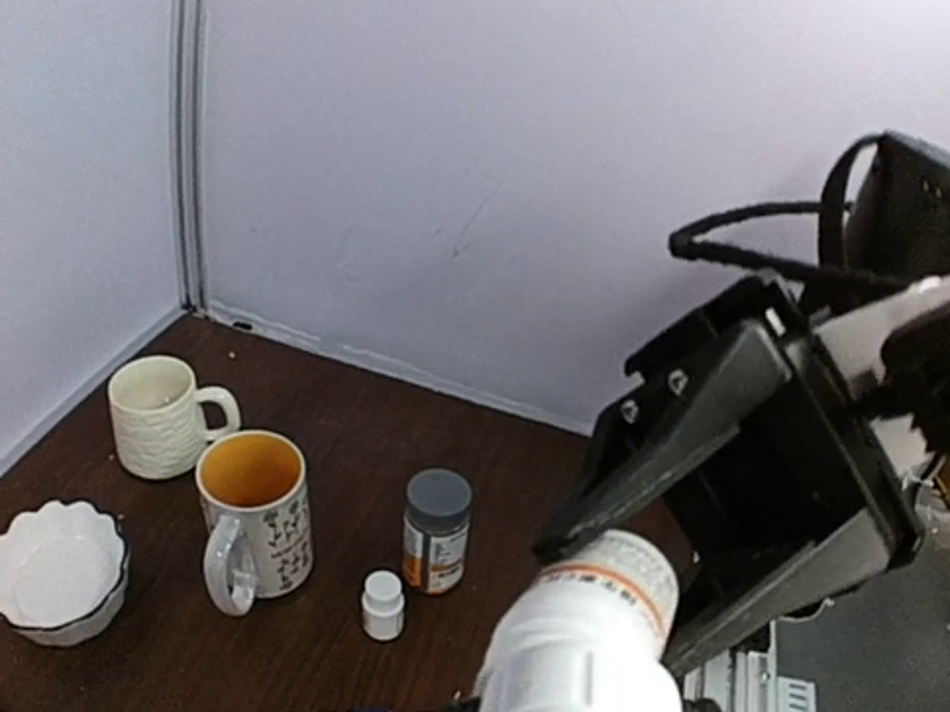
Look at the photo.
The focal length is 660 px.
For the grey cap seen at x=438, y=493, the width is 5 cm.
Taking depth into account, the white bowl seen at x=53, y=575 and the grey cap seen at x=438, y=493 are 36 cm apart.
